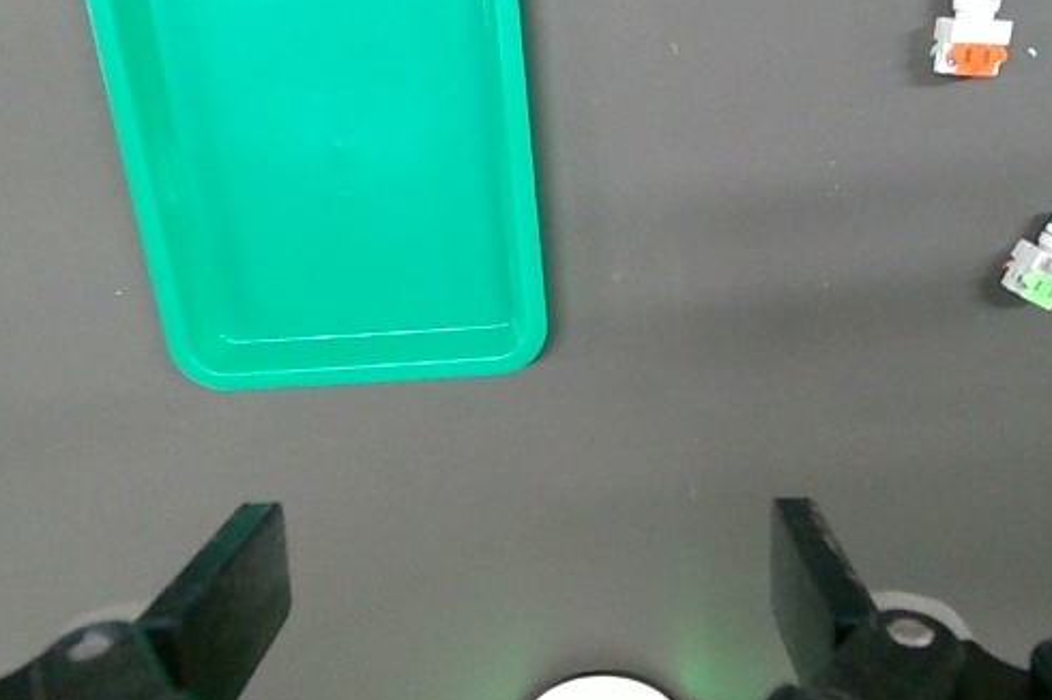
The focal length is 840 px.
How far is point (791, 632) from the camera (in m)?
0.136
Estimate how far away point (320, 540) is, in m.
0.653
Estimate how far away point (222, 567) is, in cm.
12.5
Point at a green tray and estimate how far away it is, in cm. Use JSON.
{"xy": [308, 28], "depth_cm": 53.6}
